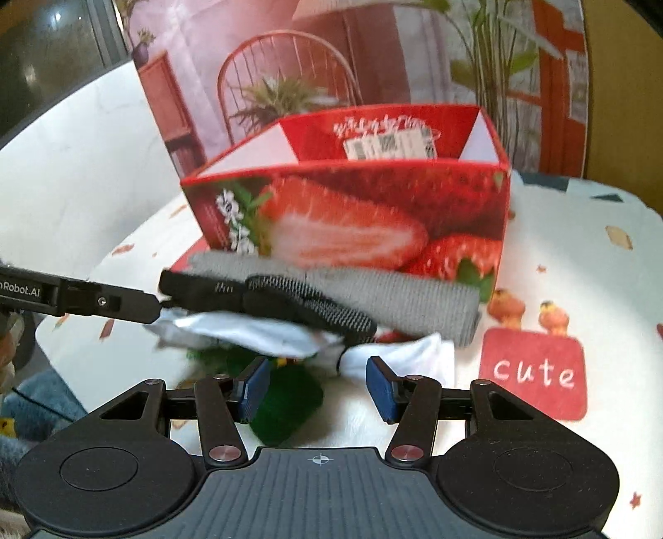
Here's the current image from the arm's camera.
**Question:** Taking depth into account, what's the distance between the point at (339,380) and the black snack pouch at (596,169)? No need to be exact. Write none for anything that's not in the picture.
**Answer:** none

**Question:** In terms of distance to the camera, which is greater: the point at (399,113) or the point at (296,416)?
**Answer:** The point at (399,113)

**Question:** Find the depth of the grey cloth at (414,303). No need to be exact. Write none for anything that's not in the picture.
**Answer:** 226 millimetres

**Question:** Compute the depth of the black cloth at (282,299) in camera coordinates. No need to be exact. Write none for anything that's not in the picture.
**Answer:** 254 millimetres

